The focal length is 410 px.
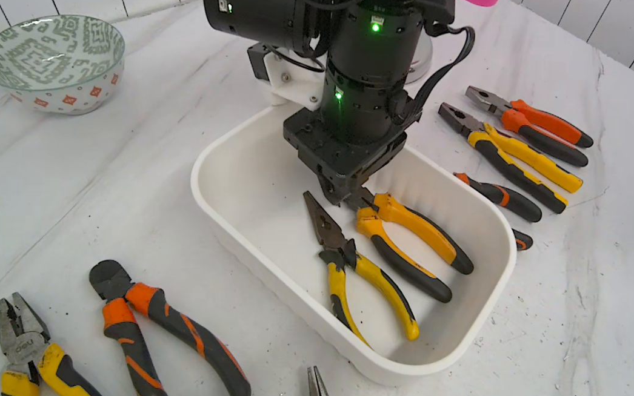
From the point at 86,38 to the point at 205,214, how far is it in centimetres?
28.1

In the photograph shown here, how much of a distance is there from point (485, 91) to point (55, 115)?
47.3 cm

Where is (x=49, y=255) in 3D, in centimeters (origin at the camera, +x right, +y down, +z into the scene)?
(-20.5, 4.2, 33.9)

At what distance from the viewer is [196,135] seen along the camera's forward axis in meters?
0.427

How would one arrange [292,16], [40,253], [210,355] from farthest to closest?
1. [40,253]
2. [210,355]
3. [292,16]

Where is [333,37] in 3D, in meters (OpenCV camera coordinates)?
(0.011, -0.087, 0.235)

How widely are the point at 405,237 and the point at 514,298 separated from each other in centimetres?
10.7

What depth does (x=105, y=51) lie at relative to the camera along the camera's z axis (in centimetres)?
45.6

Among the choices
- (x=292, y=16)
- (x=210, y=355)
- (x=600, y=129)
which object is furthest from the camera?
(x=600, y=129)

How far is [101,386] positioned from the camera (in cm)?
28.7

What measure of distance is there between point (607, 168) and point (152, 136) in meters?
0.504

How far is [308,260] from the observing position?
1.149ft

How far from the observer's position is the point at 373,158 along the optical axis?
29.1 centimetres

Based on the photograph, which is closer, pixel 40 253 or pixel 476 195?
pixel 476 195

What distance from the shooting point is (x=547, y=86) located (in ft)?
1.744

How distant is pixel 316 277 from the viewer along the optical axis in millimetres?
342

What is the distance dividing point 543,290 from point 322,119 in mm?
245

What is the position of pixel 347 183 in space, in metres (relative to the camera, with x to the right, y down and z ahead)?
(0.023, -0.010, 0.286)

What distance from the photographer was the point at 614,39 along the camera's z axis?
61.7cm

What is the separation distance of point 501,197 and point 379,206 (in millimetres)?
131

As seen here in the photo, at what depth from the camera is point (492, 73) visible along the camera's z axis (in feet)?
1.764

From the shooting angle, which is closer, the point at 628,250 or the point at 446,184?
the point at 446,184
